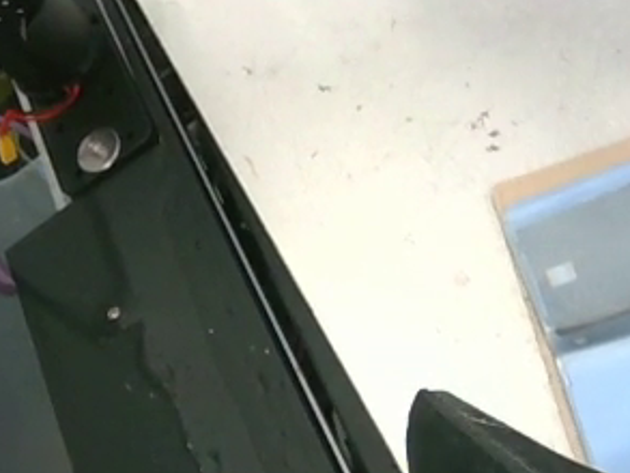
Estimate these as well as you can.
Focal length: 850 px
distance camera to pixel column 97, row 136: 51 cm
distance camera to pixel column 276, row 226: 45 cm
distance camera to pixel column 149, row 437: 43 cm
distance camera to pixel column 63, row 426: 45 cm
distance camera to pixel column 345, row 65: 47 cm
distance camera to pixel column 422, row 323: 40 cm
